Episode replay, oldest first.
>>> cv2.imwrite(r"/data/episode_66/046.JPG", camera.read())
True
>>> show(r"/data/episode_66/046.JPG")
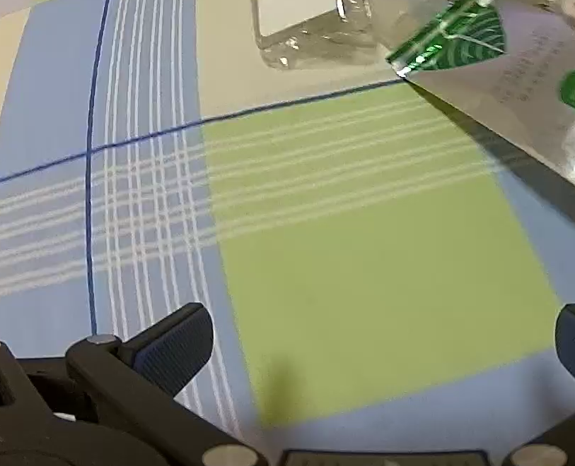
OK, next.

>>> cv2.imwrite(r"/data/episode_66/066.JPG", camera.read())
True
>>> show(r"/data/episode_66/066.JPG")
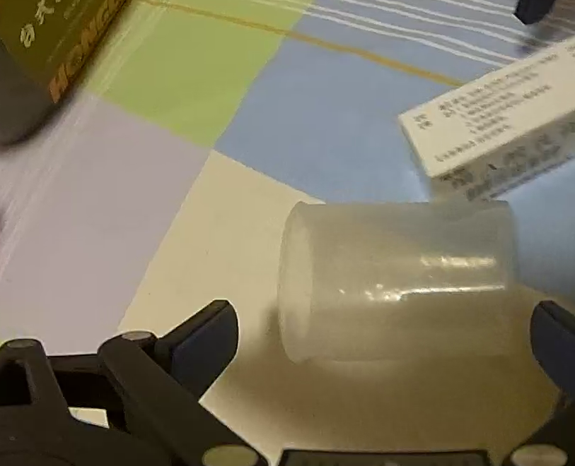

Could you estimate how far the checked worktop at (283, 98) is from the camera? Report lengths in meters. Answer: 0.234
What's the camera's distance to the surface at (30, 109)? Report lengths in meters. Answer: 0.279
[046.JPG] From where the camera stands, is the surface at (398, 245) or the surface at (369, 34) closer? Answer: surface at (398, 245)
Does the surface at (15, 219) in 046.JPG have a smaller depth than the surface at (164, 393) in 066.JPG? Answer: no
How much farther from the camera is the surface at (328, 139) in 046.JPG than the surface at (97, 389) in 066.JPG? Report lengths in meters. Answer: 0.187
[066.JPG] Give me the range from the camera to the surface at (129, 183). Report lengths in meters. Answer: 0.251
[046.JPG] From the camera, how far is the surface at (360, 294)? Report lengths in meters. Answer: 0.241
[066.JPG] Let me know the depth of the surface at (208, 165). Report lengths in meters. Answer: 0.236
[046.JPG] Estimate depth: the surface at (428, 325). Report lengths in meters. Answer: 0.229
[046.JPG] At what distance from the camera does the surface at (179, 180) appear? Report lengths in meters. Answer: 0.281
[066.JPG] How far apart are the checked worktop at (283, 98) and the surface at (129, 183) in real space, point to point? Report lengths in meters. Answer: 0.086
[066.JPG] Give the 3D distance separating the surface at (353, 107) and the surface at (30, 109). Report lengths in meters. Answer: 0.193
